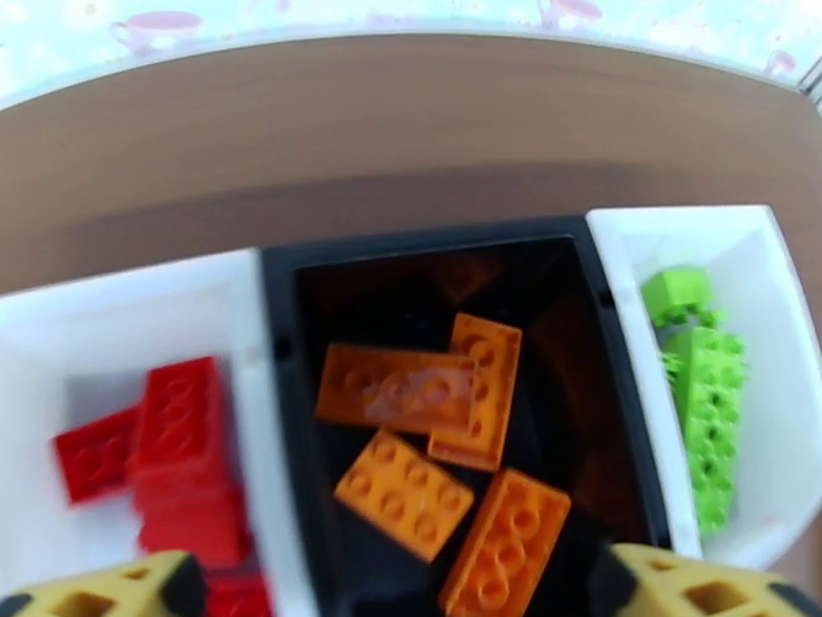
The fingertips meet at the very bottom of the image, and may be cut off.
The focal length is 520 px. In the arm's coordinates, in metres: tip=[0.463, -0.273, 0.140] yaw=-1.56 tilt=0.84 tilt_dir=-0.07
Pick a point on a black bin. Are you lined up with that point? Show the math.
Black bin: at (423, 233)
Going straight down, the gripper lands at: (363, 552)
Gap right in the image ≈ 0.014 m
Gap up in the image ≈ 0.105 m
Image right, in the arm's axes = (cos(yaw), sin(yaw)) = (cos(-1.56), sin(-1.56)) = (0.011, -1.000)
Image up, in the arm's axes = (-sin(yaw), cos(yaw)) = (1.000, 0.011)
Move = gap right · image right + gap up · image up = 0.014 · (0.011, -1.000) + 0.105 · (1.000, 0.011) = (0.105, -0.013) m
New position = tip + move = (0.463, -0.273) + (0.105, -0.013) = (0.568, -0.286) m
Distance to move = √(0.105² + (-0.013)²) = 0.106 m
Lined up (within 0.02 m)? 0.106 ≥ 0.02, so no
